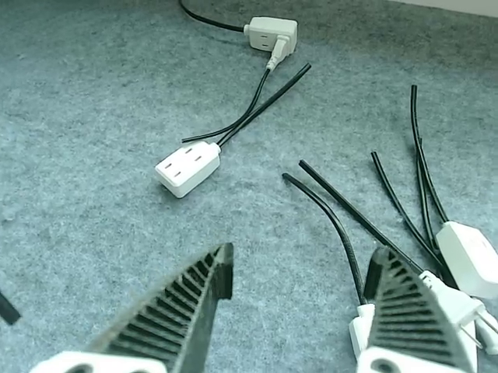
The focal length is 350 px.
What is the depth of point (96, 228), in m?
0.287
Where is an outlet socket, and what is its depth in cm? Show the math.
Position in the image: (187, 168)
Endpoints: (164, 185), (216, 143)
Span in the image = sqrt((216 - 164)^2 + (185 - 143)^2) = 67 px
Real span ≈ 5.6 cm
Distance from the camera = focal length * real span / span in the image = 350 * 5.6 / 67 = 29.3 cm
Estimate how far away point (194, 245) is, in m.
0.275
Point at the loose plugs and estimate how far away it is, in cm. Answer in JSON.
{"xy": [452, 301], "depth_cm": 21.7}
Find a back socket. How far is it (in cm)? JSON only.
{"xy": [271, 34], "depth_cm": 36.6}
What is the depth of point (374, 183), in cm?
29.4
